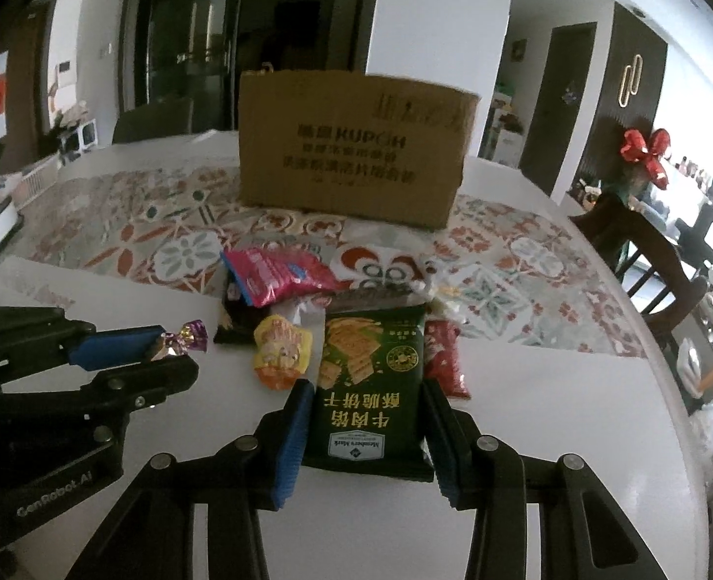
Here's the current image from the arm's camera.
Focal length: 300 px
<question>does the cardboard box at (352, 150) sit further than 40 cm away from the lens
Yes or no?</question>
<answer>no</answer>
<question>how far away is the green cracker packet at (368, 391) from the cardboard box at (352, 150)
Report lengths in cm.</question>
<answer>Roughly 23.2 cm.</answer>
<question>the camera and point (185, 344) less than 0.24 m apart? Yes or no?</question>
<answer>yes</answer>
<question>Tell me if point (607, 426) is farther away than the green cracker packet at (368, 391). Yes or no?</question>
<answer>yes</answer>
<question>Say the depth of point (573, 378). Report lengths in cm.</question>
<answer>18.1 cm or so.</answer>
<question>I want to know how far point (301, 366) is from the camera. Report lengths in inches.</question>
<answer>It's roughly 6.2 in from the lens.</answer>
